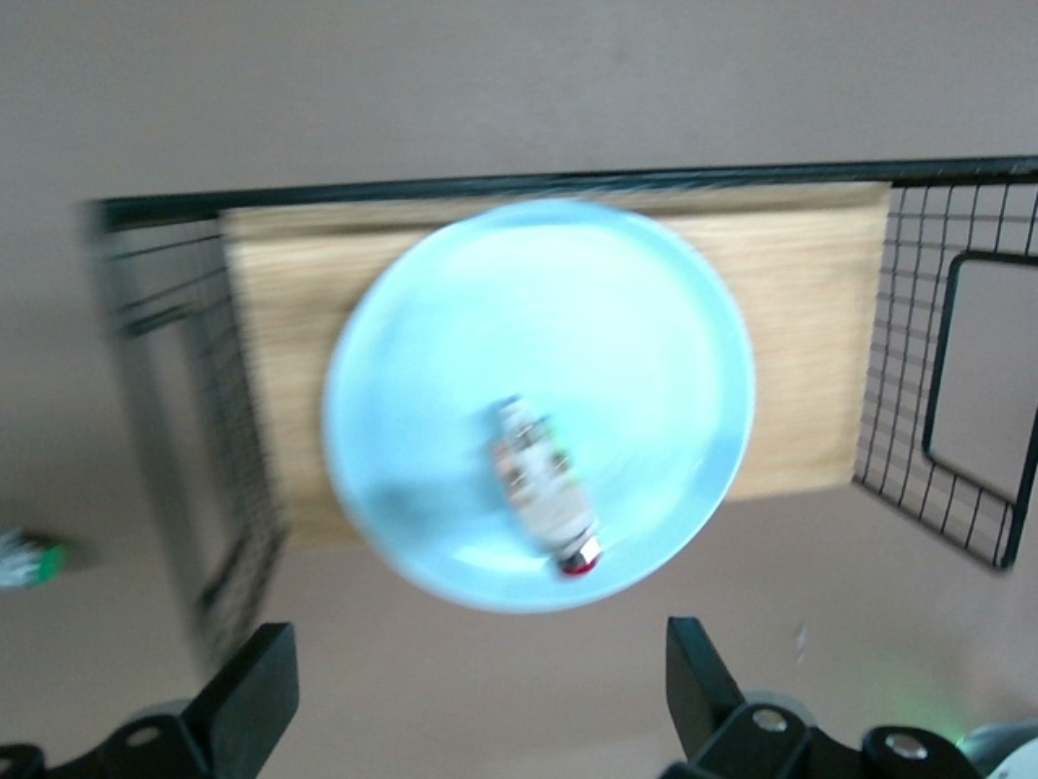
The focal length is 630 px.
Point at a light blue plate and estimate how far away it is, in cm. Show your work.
Position in the image: (571, 307)
Endpoints: (386, 558), (693, 250)
Apparent span = sqrt((693 - 386)^2 + (558 - 250)^2) = 435 px
True span: about 19.2 cm
Distance from the camera = focal length * true span / apparent span = 630 * 19.2 / 435 = 27.8 cm
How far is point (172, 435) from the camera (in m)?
0.427
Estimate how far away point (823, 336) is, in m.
0.310
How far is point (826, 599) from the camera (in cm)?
56.8
